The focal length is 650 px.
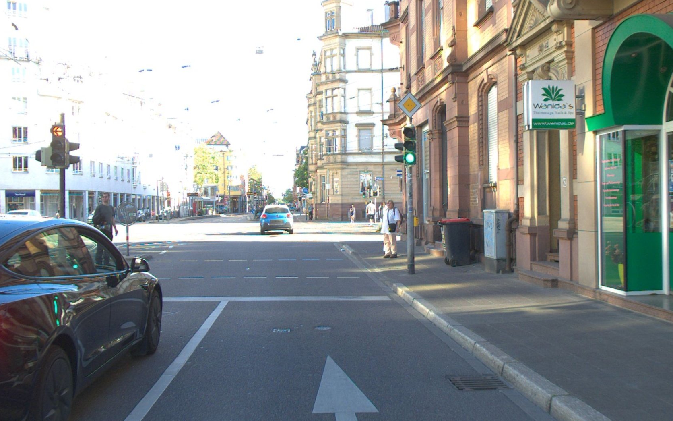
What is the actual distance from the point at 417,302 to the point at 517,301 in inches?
62.0

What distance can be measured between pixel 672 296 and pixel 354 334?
14.6 feet

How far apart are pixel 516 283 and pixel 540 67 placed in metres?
3.79

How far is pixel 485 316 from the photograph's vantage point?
876 centimetres

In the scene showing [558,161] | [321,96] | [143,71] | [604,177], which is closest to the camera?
[604,177]

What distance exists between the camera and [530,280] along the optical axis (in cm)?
1177

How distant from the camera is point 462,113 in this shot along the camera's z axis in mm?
16737

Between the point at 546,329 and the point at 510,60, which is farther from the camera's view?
the point at 510,60

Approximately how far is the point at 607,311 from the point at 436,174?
11221mm

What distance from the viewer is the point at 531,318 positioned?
841 cm

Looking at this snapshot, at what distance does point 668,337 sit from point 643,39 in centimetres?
356

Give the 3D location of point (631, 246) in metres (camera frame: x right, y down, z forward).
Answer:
(4.01, 0.46, 8.71)

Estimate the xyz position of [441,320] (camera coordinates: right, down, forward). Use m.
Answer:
(1.45, 1.44, 8.91)

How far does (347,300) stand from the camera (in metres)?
11.0

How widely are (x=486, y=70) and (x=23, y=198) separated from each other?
6051cm

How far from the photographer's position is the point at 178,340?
25.3 ft

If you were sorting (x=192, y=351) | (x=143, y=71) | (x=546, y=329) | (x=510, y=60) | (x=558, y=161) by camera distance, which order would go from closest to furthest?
(x=192, y=351)
(x=546, y=329)
(x=558, y=161)
(x=510, y=60)
(x=143, y=71)

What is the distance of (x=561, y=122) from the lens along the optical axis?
9.77 metres

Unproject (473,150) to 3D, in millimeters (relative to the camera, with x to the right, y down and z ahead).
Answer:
(3491, -1473, 16474)

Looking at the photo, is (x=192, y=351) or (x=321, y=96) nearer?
(x=192, y=351)

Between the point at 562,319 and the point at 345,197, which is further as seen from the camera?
the point at 345,197

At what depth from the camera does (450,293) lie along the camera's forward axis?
10937 millimetres

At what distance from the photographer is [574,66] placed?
10.6 metres
